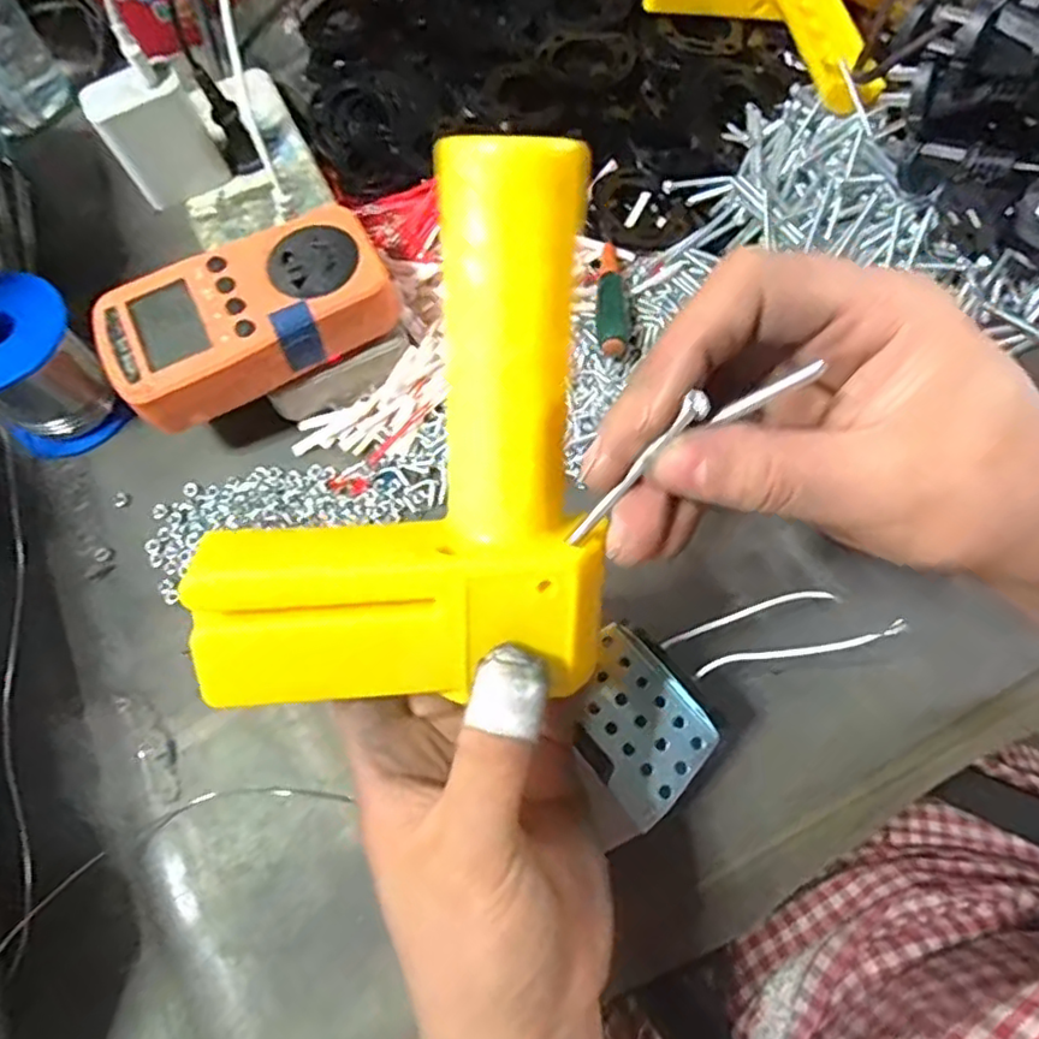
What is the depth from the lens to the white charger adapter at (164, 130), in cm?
37.2
